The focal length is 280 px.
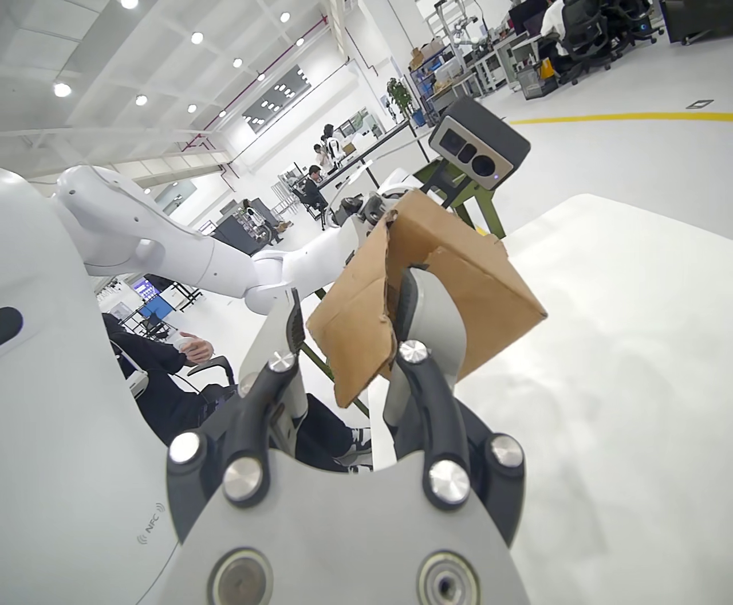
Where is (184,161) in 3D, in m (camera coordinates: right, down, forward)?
(-3.664, -2.877, 5.913)

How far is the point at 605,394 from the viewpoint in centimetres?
30.2

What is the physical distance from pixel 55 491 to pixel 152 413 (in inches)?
29.41

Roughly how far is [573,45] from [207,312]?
6.110 metres

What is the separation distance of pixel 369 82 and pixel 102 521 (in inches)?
297.39

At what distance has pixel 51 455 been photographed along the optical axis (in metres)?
0.199

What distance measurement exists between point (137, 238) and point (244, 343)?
9.062ft

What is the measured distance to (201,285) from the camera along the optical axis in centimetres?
45.2

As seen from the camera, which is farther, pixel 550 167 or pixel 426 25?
pixel 426 25

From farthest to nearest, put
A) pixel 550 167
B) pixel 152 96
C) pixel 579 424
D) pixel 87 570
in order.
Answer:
pixel 152 96
pixel 550 167
pixel 579 424
pixel 87 570

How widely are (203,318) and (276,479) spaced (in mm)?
5043

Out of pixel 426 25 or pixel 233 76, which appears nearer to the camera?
pixel 426 25

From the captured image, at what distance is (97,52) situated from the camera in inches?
150.33

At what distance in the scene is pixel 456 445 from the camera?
2.51 inches

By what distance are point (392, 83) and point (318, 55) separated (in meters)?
1.813

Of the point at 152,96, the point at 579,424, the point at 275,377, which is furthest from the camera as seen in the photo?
the point at 152,96

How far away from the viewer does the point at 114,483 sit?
24.1cm

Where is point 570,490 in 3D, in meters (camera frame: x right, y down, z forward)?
(0.226, 0.203, 0.264)

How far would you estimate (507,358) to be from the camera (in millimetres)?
418

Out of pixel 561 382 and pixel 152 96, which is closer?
pixel 561 382

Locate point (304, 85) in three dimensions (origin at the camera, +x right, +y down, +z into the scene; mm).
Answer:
(-1078, -4678, 6022)

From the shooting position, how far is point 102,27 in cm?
353.9

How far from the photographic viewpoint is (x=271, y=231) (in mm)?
5131
